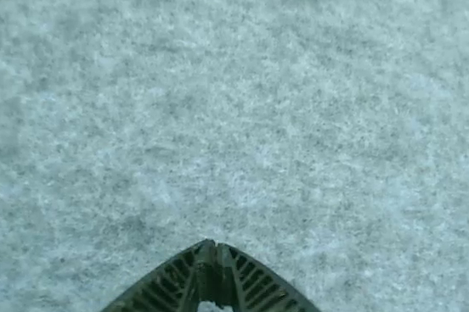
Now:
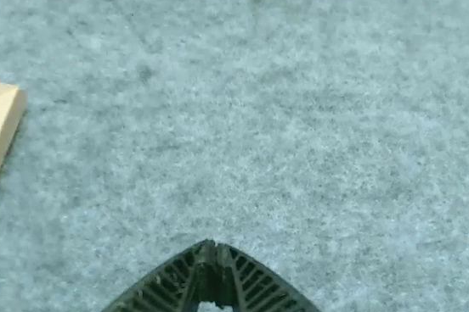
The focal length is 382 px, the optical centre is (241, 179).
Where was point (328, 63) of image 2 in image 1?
[358, 1]
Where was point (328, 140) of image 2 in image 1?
[338, 84]
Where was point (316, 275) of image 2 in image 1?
[292, 219]
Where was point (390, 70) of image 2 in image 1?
[419, 27]
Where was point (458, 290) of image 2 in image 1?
[423, 260]
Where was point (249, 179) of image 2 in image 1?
[245, 105]
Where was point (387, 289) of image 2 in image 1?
[358, 246]
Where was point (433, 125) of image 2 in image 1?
[445, 95]
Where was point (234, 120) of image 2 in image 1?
[244, 38]
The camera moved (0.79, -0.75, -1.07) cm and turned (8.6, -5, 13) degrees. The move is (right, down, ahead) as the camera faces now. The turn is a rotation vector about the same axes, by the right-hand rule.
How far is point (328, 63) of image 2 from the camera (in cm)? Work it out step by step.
Same point in image 1: (358, 1)
Lens distortion: small
Without the rotation = (358, 1) rotated by (-8.6, 5, -13) degrees = (351, 39)
Shift in y = 39 - 63 = -24 px
Pixels from centre = 39 - 179 = -140 px
Depth = (focal length * move down - pixels from centre * move ahead) / shift = (382 * (-0.75) - (-140) * (-1.07)) / (-24) = (-286.5 - 149.8) / (-24) = -436.3 / (-24) = 18.2 cm
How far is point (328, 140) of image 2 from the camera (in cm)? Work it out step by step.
Same point in image 1: (338, 84)
Lens distortion: small
Without the rotation = (338, 84) rotated by (-8.6, 5, -13) degrees = (353, 118)
Shift in x = 353 - 328 = 25 px
Pixels from centre = 353 - 241 = 112 px
Depth = (focal length * move right - pixels from centre * move ahead) / shift = (382 * 0.79 - 112 * (-1.07)) / 25 = (301.78 - (-119.84)) / 25 = 421.62 / 25 = 16.9 cm
